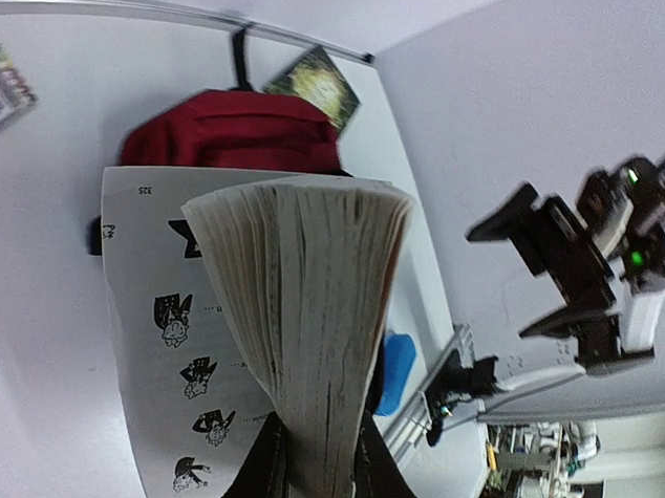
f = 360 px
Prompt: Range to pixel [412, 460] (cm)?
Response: 61.5 cm

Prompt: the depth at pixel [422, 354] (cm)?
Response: 72.7 cm

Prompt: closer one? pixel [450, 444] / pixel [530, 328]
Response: pixel [530, 328]

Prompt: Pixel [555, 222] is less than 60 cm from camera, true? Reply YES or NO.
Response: YES

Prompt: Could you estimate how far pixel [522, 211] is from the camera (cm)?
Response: 29.2 cm

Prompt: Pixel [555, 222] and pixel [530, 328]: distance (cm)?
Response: 11.2 cm

